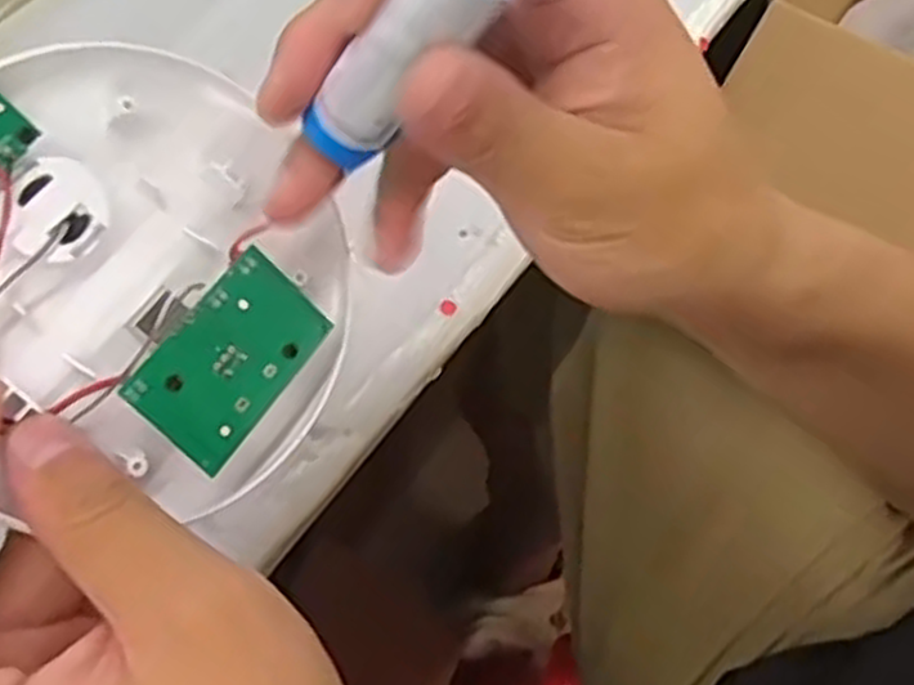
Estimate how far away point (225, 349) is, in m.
0.217
